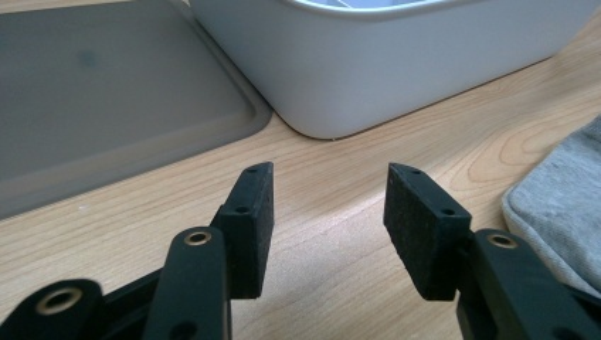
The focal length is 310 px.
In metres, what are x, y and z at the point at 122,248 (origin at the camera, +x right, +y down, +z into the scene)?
(-0.078, 0.034, 0.133)

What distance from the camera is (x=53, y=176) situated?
6.11 inches

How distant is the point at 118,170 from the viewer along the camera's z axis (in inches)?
6.34

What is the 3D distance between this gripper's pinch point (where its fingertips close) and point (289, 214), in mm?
42

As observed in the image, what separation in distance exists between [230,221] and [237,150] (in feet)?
0.359

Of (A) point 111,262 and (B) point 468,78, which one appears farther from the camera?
(B) point 468,78

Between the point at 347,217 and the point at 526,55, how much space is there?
0.217m

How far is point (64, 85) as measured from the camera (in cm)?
20.2

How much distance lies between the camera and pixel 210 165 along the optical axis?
0.169m

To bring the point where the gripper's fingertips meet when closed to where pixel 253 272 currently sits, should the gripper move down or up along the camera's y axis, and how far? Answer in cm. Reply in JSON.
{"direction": "down", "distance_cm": 1.8}

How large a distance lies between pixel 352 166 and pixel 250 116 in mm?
72

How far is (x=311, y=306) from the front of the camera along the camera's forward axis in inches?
4.79

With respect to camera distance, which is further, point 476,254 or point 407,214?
point 407,214

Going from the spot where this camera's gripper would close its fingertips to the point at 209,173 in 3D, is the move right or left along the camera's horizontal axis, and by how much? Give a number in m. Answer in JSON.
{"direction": "left", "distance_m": 0.059}

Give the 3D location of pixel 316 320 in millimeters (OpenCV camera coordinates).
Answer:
(6, 58, 118)

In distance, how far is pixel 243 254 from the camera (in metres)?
0.074

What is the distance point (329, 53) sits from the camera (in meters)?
0.141

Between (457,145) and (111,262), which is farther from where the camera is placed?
(457,145)

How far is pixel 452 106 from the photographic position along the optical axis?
221 mm

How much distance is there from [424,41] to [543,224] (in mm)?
107

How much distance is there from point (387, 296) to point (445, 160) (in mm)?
95

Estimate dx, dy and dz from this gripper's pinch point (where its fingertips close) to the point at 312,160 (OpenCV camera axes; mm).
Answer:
(-3, -13, 62)

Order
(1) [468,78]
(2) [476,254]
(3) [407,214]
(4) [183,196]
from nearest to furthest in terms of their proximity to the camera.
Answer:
(2) [476,254] < (3) [407,214] < (4) [183,196] < (1) [468,78]

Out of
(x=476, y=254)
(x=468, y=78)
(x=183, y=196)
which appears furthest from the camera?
(x=468, y=78)

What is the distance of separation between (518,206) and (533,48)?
0.540ft

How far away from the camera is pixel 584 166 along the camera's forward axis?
0.568 feet

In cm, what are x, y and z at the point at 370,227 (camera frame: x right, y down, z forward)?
(3.4, 2.7, 14.8)
